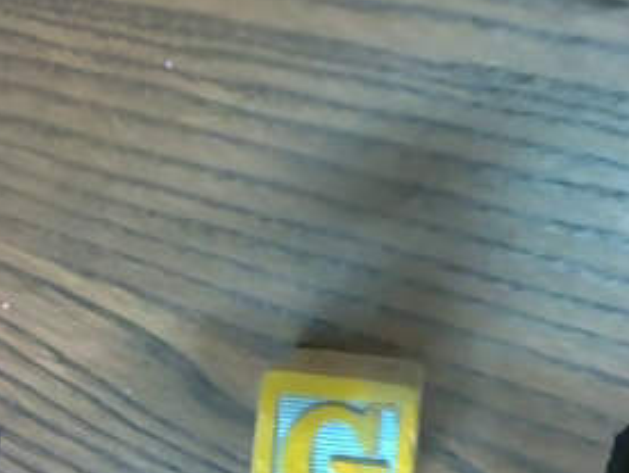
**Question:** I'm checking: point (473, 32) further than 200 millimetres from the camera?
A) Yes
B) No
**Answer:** B

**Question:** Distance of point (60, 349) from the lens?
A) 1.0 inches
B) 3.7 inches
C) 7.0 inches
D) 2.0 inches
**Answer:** C

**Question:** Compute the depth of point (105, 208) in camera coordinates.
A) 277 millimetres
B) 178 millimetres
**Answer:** B

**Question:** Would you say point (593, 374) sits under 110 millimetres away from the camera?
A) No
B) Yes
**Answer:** A

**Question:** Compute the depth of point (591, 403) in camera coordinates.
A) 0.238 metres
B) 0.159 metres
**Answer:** B

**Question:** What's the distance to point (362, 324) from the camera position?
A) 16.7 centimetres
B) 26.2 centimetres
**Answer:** A

